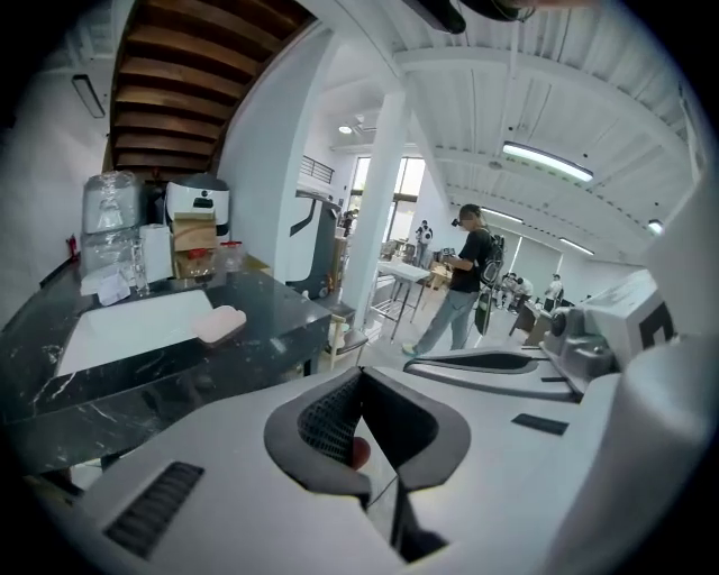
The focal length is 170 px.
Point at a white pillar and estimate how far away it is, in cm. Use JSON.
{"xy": [376, 213], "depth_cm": 156.4}
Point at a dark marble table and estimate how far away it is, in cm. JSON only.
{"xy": [264, 310], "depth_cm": 46.5}
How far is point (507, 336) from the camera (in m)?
2.66
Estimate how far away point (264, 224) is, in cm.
107.3
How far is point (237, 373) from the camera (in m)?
0.32
